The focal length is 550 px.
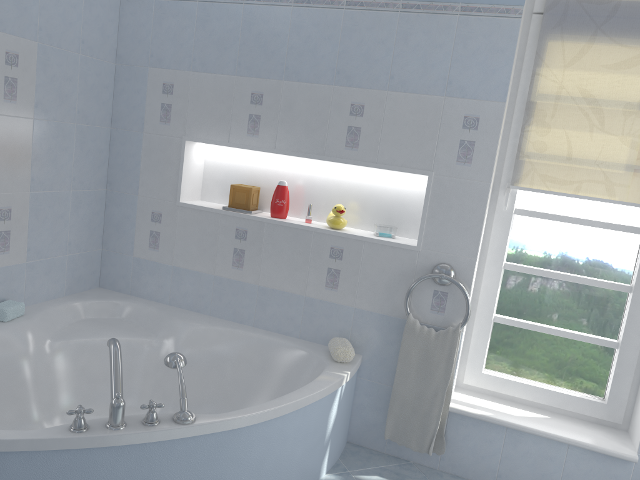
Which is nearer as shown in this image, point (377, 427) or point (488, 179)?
point (488, 179)

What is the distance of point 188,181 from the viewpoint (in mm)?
2908

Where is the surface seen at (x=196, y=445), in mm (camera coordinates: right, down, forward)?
(-406, 675, 1822)

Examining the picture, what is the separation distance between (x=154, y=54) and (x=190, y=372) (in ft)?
5.28

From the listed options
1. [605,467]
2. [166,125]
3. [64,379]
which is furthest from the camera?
[166,125]

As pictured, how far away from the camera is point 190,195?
2.95m

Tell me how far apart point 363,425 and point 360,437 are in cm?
7

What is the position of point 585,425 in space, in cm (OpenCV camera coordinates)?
(118, 82, 246)

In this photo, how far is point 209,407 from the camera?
8.67 ft

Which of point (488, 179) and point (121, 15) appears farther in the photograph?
point (121, 15)

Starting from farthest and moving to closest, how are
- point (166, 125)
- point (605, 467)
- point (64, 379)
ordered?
point (166, 125), point (64, 379), point (605, 467)

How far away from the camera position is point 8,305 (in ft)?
8.07

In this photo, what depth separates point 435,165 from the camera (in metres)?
2.41

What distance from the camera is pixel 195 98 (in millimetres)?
2778

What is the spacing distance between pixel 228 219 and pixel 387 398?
1.17 m

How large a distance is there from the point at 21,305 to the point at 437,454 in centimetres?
200

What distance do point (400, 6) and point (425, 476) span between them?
81.9 inches

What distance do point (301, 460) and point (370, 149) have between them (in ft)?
4.44

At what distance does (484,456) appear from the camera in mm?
2478

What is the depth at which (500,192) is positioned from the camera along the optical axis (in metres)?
2.51

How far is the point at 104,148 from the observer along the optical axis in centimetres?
295

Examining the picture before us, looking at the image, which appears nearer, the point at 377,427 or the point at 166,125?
the point at 377,427

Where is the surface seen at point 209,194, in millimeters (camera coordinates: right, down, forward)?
(-603, -251, 3028)
